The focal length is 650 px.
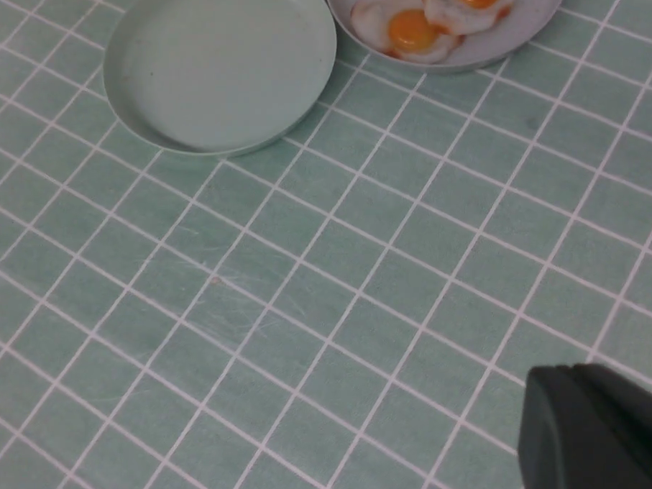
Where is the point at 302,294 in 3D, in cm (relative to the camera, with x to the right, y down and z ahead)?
(-1.6, 3.4, 44.7)

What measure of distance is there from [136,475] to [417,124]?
12.34 inches

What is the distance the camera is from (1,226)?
0.495 meters

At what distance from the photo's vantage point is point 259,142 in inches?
19.03

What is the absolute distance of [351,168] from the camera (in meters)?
0.483

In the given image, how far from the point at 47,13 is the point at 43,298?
272 millimetres

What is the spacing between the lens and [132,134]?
1.696ft

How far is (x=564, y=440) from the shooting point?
0.090 m

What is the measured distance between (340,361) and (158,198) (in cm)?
18.7

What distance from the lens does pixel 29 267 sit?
0.478m

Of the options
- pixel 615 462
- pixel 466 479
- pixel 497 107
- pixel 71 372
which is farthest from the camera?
pixel 497 107

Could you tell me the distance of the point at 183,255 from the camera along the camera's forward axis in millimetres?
469

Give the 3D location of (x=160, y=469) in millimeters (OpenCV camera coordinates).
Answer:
(-105, 143, 409)

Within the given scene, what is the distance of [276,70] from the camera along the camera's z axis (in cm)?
52.4

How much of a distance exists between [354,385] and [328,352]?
0.090ft

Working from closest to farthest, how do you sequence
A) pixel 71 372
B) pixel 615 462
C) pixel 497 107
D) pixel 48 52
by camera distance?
pixel 615 462
pixel 71 372
pixel 497 107
pixel 48 52

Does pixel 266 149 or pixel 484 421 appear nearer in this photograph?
pixel 484 421

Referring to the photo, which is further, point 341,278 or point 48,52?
point 48,52

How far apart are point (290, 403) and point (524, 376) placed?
0.485ft

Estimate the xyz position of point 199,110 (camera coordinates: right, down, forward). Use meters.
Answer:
(-0.100, -0.106, 0.517)

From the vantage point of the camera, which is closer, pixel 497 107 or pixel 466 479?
pixel 466 479

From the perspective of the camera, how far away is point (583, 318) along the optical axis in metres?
0.420

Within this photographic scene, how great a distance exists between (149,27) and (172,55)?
0.037m
